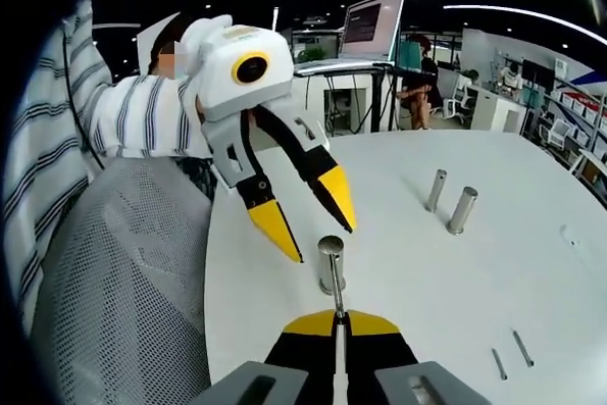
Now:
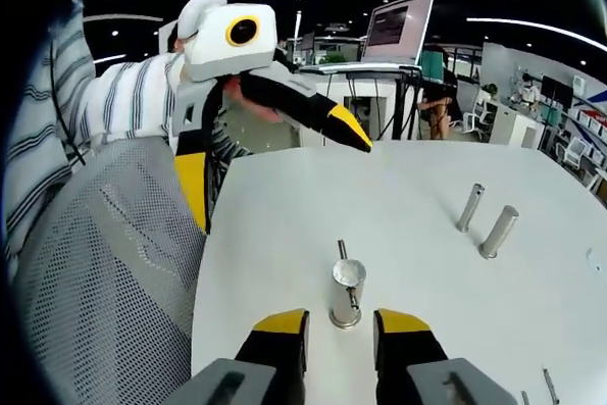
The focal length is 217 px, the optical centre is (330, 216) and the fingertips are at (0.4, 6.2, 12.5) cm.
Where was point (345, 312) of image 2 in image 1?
[330, 280]
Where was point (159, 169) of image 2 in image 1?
[168, 182]
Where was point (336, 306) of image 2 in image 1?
[323, 276]
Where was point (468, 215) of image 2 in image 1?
[435, 197]
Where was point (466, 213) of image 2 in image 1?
[433, 196]
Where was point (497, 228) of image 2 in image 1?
[460, 206]
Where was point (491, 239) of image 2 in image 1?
[456, 217]
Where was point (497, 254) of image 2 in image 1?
[463, 230]
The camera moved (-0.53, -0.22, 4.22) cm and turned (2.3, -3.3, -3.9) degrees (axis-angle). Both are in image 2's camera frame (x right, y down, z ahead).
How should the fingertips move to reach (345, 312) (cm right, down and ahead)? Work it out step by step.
Same point in image 1: (330, 280)
Lens distortion: too large to triangulate
Depth ≈ 14.0 cm
Right of the camera ≈ 1.1 cm
Down from the camera ≈ 6.7 cm
From the fingertips = (right, down, depth) - fingertips = (1.1, 6.7, 14.0) - (0.4, 6.2, 12.5) = (0.7, 0.5, 1.5) cm
Between the fingers? maybe
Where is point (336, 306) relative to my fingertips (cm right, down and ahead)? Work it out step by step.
Same point in image 1: (323, 276)
Lens distortion: too large to triangulate
Depth ≈ 14.2 cm
Right of the camera ≈ 0.4 cm
Down from the camera ≈ 6.3 cm
From the fingertips = (right, down, depth) - fingertips = (0.4, 6.3, 14.2) - (0.4, 6.2, 12.5) = (0.0, 0.1, 1.7) cm
Between the fingers? no
